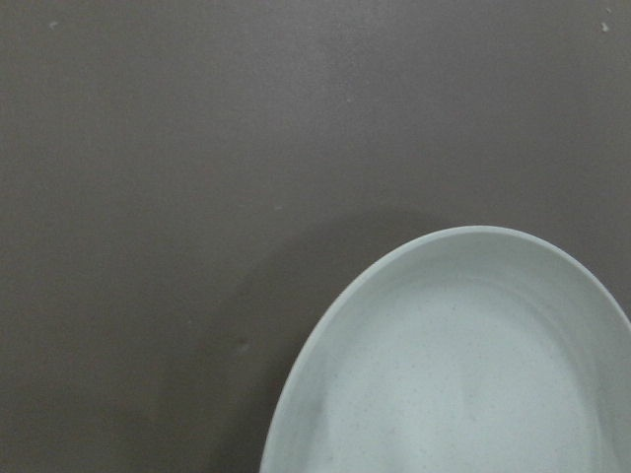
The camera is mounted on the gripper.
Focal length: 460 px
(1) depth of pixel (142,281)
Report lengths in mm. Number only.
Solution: 158
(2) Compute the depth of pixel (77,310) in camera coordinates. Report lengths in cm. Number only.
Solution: 14.9
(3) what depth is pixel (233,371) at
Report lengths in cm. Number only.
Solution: 16.4
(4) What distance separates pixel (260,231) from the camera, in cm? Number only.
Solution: 17.7
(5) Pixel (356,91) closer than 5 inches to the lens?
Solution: no
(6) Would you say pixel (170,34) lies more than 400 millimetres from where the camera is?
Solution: no
